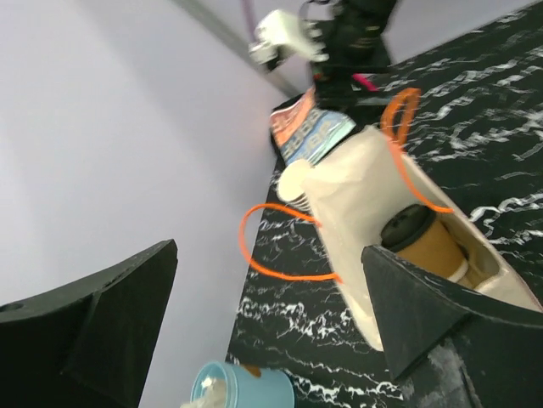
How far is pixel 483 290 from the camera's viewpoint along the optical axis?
227 millimetres

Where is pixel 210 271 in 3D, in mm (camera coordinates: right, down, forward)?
(-147, 153, 785)

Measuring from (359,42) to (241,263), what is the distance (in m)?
0.617

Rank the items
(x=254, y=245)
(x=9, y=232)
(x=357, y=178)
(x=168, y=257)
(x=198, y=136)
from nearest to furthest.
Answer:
(x=168, y=257), (x=357, y=178), (x=9, y=232), (x=198, y=136), (x=254, y=245)

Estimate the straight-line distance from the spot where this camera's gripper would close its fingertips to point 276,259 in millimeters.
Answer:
655

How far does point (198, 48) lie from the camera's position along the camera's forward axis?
0.826 meters

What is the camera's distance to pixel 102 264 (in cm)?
62.6

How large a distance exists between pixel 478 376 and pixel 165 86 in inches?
31.76

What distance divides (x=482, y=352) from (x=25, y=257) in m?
0.666

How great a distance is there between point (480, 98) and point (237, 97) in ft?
1.873

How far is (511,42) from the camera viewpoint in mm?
576

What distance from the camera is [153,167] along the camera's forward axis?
0.717 metres

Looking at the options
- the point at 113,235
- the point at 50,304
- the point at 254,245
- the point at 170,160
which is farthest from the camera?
the point at 254,245

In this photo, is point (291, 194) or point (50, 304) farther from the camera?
point (291, 194)

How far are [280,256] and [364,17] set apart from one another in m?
0.561

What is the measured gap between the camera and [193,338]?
73.5 centimetres

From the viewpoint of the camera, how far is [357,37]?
34.4cm

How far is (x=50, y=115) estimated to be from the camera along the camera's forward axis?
0.595m

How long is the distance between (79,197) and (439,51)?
77.6 cm

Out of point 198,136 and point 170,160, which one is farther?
point 198,136

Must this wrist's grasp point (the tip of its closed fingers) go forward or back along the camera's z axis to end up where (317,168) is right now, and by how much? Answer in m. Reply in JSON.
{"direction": "forward", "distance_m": 0.253}

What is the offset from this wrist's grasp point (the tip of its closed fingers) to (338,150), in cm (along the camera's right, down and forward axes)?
(8.0, -8.6, 24.3)

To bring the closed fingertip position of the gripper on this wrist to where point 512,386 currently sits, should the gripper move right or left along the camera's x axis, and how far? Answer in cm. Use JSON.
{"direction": "right", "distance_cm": 4.7}

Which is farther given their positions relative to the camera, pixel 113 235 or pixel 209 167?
pixel 209 167

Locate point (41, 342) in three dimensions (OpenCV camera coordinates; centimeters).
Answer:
(-4.5, 2.6, 6.3)

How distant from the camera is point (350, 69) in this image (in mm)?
368

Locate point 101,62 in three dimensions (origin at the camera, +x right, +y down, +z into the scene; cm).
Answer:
(-34.8, -29.3, 66.5)
